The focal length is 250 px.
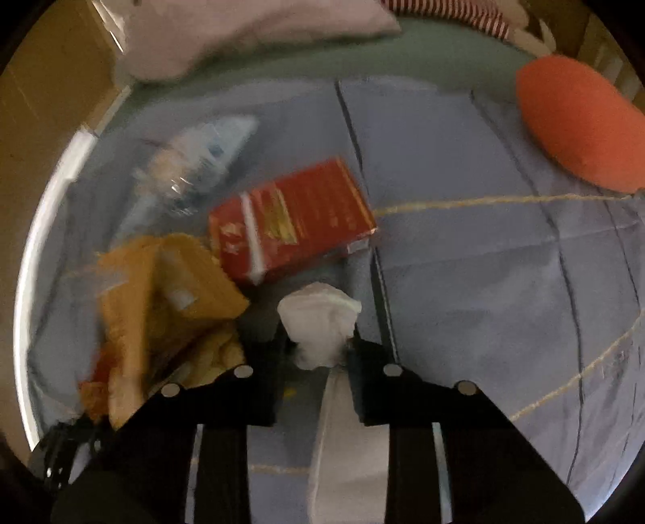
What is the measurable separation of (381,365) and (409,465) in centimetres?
4.4

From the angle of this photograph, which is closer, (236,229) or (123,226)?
(236,229)

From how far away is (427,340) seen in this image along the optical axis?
0.123 meters

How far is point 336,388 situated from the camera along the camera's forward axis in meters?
0.100

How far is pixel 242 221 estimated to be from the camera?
13.3cm

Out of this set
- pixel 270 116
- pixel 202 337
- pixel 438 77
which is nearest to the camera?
pixel 202 337

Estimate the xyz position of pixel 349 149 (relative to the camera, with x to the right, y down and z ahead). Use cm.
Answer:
(2.2, -8.2, 16.6)

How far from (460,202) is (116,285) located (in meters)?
0.210

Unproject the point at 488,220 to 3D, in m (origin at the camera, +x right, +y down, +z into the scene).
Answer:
(0.117, -0.029, 0.142)

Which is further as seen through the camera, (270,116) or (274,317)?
(270,116)

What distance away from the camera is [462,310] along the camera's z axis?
0.411ft

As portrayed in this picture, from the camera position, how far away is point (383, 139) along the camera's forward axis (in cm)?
17.2

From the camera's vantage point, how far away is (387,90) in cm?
19.6

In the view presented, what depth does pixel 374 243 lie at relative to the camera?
0.470 feet

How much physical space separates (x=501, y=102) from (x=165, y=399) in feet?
1.254

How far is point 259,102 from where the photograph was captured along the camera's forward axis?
0.662 feet

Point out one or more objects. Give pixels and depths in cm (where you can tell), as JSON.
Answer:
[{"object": "yellow bag", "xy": [169, 290], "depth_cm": 9.4}, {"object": "clear wrapper", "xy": [193, 161]}, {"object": "orange cushion", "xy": [580, 124]}, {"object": "red box", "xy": [294, 218], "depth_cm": 13.1}, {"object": "crumpled white tissue", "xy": [319, 318], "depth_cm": 10.4}]

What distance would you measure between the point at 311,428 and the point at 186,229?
6.03 inches
